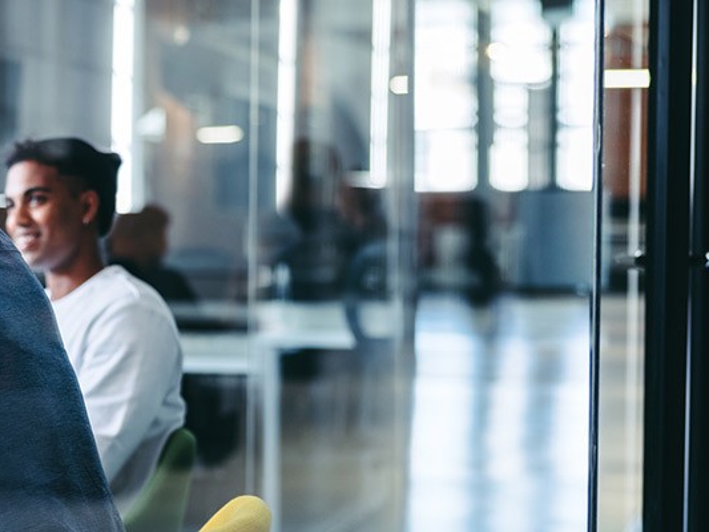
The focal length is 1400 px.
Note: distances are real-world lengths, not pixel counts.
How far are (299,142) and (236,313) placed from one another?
1.73 feet

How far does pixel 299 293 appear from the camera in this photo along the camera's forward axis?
4151 mm

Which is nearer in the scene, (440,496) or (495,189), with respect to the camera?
(440,496)

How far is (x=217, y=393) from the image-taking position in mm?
4071

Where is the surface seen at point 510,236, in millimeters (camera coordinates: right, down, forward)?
(762, -148, 7047)

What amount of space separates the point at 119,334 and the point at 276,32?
1.59 metres

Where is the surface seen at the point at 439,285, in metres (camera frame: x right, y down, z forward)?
(0.48, 0.11, 8.12)

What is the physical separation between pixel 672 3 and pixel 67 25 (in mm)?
2259

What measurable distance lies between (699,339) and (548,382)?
5.99 metres

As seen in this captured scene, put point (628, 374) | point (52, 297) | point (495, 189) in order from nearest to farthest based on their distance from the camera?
1. point (52, 297)
2. point (628, 374)
3. point (495, 189)

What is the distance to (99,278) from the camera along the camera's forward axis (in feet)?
8.94

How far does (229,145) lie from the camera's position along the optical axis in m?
3.94

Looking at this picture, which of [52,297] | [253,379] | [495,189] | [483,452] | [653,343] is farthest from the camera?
[495,189]

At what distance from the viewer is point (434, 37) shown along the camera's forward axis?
4.67 m

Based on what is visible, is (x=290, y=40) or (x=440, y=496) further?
(x=440, y=496)

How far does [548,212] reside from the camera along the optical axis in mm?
5270

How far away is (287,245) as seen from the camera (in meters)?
4.10

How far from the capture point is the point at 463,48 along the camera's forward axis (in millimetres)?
5086

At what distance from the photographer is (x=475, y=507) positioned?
182 inches

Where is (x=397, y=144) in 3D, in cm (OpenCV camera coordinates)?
(12, -36, 419)

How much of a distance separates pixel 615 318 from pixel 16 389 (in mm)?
2017

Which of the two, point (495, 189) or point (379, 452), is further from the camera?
point (495, 189)

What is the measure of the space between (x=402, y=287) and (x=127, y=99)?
1.07 m
